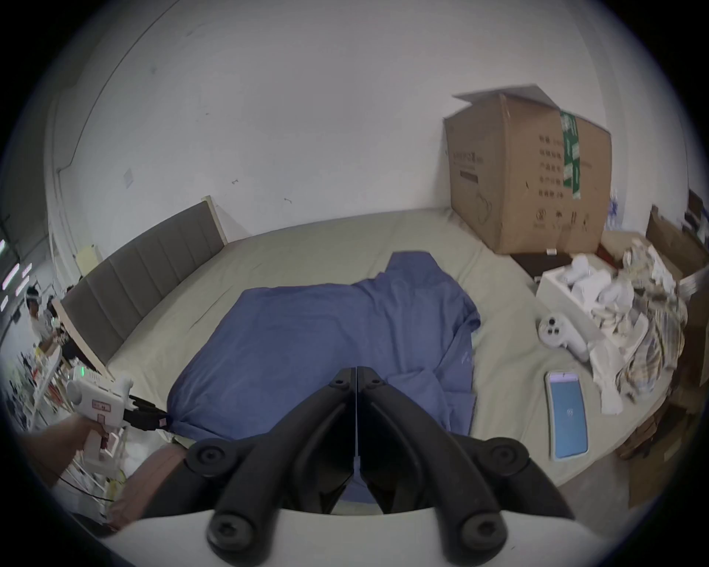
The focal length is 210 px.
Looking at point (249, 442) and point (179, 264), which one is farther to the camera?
point (179, 264)

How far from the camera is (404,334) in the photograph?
0.388 metres

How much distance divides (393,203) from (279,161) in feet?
2.306

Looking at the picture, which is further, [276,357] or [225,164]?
[225,164]

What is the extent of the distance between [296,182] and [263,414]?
1.157 metres

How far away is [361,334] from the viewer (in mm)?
406

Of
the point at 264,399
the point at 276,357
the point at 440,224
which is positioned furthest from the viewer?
the point at 440,224

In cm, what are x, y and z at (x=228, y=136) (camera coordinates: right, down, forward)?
(-78.0, -91.8, 93.4)

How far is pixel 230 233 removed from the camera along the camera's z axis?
1323mm

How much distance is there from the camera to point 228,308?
1.895ft

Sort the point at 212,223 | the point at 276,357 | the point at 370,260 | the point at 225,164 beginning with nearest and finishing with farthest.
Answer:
the point at 276,357 → the point at 370,260 → the point at 225,164 → the point at 212,223

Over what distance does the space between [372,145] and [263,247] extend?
30.85 inches

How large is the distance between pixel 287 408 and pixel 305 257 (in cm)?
57.5

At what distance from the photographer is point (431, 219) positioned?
0.897 m

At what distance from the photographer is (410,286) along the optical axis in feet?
1.603

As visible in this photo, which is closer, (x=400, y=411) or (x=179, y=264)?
(x=400, y=411)

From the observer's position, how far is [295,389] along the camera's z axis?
32.3 cm

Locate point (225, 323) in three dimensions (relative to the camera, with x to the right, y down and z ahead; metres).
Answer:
(-0.362, 0.111, 0.514)

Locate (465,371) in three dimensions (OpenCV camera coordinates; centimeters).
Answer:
(18.1, 14.4, 29.3)

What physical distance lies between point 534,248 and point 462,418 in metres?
0.607

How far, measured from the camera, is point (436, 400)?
266 mm

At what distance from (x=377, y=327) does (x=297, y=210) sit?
1.016m

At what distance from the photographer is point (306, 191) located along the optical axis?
112.0 centimetres
